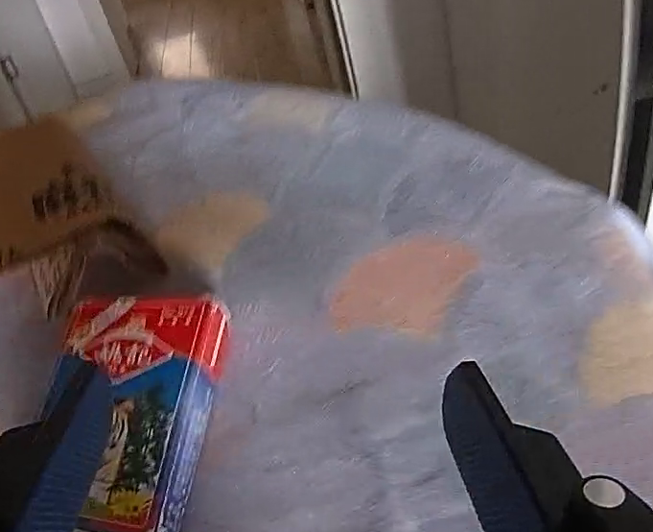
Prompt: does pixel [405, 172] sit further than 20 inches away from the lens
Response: no

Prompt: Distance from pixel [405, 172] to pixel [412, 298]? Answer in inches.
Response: 2.5 inches

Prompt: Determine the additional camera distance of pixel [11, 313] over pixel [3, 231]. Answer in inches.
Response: 1.8 inches

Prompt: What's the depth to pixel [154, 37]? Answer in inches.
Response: 96.8 inches

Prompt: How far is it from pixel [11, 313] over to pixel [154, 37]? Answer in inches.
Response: 99.8 inches

